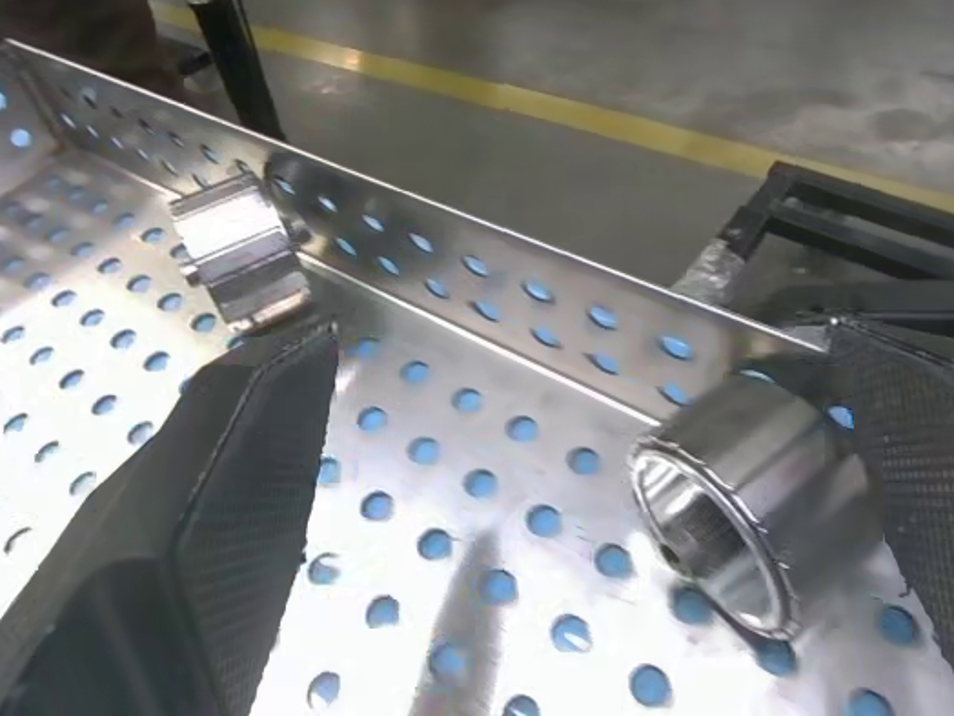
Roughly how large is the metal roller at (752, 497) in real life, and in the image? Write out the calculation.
Real size ≈ 3.8 cm
Edges: (682, 411), (828, 591)
Size in pixels = √((828 − 682)² + (591 − 411)²) = 232 px
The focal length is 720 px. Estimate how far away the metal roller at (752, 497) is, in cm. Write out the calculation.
Distance = focal length × real size / size in pixels = 720 × 3.8 / 232 = 11.8 cm
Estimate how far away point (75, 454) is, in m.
0.17
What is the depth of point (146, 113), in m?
0.22
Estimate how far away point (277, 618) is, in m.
0.08
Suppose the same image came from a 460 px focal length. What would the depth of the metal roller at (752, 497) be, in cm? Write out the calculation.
Distance = focal length × real size / size in pixels = 460 × 3.8 / 232 = 7.5 cm
